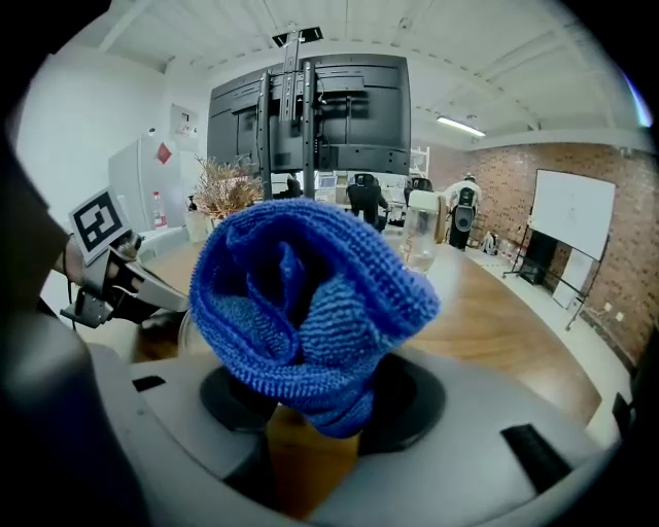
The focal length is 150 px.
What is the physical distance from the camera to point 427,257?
0.26 m

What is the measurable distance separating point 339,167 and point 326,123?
0.754 ft

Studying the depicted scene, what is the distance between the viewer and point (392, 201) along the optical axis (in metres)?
2.79

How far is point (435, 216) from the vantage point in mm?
230

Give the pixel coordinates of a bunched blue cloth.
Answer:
(299, 299)

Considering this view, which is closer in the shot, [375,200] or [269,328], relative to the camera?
[269,328]

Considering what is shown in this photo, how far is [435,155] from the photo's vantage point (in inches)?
107.08

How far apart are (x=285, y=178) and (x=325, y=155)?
3.806 feet

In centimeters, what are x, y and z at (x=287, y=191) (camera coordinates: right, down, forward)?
(-44.7, -80.3, 163.5)

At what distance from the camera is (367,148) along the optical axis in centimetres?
59.4

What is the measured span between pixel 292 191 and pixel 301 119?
1.09 meters

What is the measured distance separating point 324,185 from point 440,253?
2.35 m

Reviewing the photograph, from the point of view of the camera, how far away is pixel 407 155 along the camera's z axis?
23.20 inches

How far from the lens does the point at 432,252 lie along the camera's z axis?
0.854 ft

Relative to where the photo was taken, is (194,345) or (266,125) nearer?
(194,345)

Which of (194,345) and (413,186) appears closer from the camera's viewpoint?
(194,345)

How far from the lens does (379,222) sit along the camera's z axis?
2188 mm

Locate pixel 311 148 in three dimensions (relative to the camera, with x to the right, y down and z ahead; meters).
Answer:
(-0.065, -0.466, 0.549)
